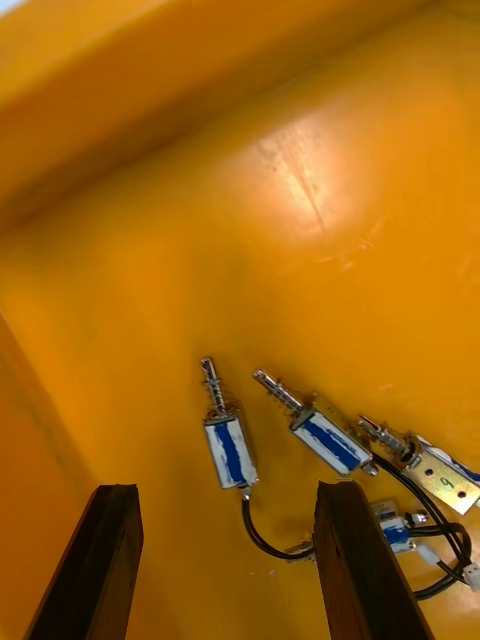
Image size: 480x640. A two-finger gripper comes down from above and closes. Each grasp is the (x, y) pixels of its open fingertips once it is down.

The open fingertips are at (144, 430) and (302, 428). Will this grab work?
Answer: No

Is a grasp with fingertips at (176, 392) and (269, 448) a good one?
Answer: No

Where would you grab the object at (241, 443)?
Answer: [[180, 428], [269, 408]]

